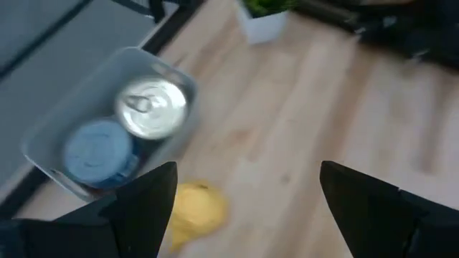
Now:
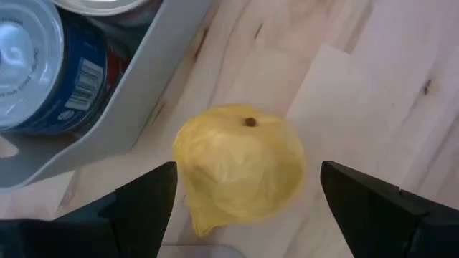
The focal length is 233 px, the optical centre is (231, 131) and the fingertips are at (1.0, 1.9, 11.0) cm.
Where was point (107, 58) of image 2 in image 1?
[140, 154]
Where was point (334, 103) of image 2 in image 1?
[245, 183]
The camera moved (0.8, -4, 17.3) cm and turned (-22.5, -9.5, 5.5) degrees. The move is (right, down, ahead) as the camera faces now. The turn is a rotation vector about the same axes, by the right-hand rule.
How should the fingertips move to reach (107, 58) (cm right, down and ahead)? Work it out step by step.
In image 1: (140, 154)
Lens distortion: small
Without the rotation = (140, 154) rotated by (22.5, 9.5, -5.5) degrees = (179, 68)
Parallax in x = 179 − 107 = 72 px
Pixels from centre = 179 − 231 = -52 px
Depth = (focal length × move right − pixels from centre × move ahead) / parallax = (233 × 0.8 − (-52) × 17.3) / 72 = (186.4 − (-899.6)) / 72 = 1086 / 72 = 15.1 cm
Right of the camera = (x − centre x) × depth / focal length = (107 − 231) × 15.1 / 233 = -8.0 cm
Down from the camera = (y − centre y) × depth / focal length = (58 − 131) × 15.1 / 233 = -4.7 cm
From the fingertips = (right, down, depth) − fingertips = (-8.0, -4.7, 15.1) − (1.0, 1.9, 11.0) = (-9.0, -6.6, 4.1) cm
Between the fingers? no
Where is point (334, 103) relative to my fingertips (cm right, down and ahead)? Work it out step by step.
In image 1: (245, 183)
Lens distortion: small
Without the rotation = (245, 183) rotated by (22.5, 9.5, -5.5) degrees = (285, 87)
Parallax in x = 285 − 334 = -49 px
Pixels from centre = 285 − 231 = 54 px
Depth = (focal length × move right − pixels from centre × move ahead) / parallax = (233 × 0.8 − 54 × 17.3) / (-49) = (186.4 − 934.2) / (-49) = -747.8 / (-49) = 15.3 cm
Right of the camera = (x − centre x) × depth / focal length = (334 − 231) × 15.3 / 233 = 6.8 cm
Down from the camera = (y − centre y) × depth / focal length = (103 − 131) × 15.3 / 233 = -1.8 cm
From the fingertips = (right, down, depth) − fingertips = (6.8, -1.8, 15.3) − (1.0, 1.9, 11.0) = (5.8, -3.7, 4.3) cm
Between the fingers? no
